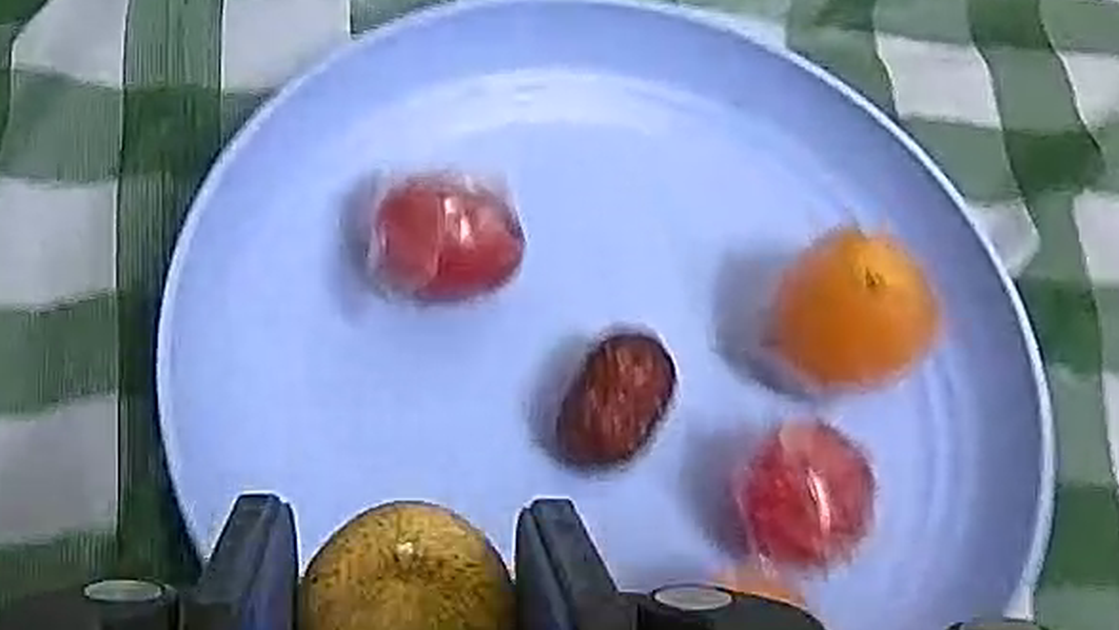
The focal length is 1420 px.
Q1. After rotating this photo by 180 degrees, is the wrapped orange fruit located at [851, 307] to the right or left of the yellow-green round fruit located at [406, 621]?
A1. Left.

Q2. To blur out the wrapped orange fruit located at [851, 307] for privacy, which half of the image should I blur, left or right?
A2. Right.

Q3. Turn the picture a quarter turn counterclockwise: would the yellow-green round fruit located at [406, 621] be above or below the dark date located at [613, 398]?
A3. Below.

Q4. If a second camera were placed far out along the first camera's view direction, facing back at it, which object would it see as more distant, the yellow-green round fruit located at [406, 621] or the dark date located at [613, 398]?
A4. The yellow-green round fruit.

